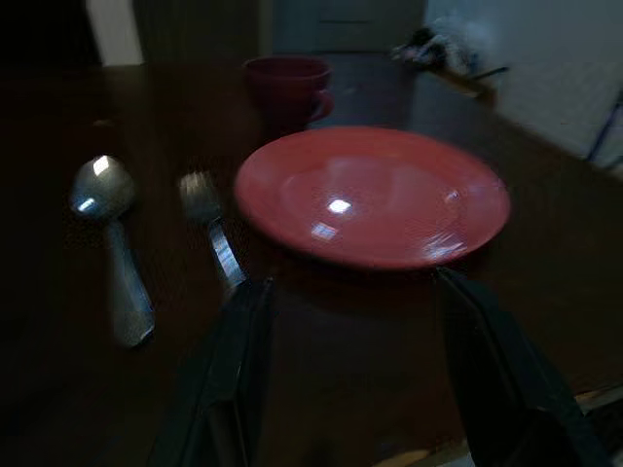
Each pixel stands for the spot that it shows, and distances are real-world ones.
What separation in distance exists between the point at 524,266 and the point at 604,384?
0.277ft

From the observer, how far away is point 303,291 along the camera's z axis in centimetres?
23.9

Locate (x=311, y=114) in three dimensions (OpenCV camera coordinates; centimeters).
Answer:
(0.3, -11.9, 41.2)

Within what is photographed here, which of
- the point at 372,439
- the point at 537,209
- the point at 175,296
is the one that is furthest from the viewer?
the point at 537,209

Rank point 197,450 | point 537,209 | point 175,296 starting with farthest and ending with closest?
point 537,209, point 175,296, point 197,450

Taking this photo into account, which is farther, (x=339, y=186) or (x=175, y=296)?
(x=339, y=186)

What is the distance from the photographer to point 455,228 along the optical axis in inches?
11.18

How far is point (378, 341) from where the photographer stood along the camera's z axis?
21.4 centimetres

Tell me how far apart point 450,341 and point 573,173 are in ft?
1.219

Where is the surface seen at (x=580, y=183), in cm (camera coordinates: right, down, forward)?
(25.3, -4.2, 36.7)

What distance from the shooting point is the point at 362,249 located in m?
0.259

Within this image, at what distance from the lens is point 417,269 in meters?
0.248

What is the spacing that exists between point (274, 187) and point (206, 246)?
7.7cm

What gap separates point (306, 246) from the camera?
250 millimetres

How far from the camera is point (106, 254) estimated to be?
10.30 inches

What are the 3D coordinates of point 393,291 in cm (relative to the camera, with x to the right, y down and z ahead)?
(5.1, 3.8, 24.1)

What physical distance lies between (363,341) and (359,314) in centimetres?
1.8

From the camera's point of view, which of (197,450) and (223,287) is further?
(223,287)

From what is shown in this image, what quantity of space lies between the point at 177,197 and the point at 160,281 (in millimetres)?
96

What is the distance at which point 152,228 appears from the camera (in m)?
0.288

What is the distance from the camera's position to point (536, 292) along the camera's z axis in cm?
24.8

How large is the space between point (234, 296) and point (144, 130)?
39.1 cm

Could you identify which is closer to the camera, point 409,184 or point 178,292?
point 178,292
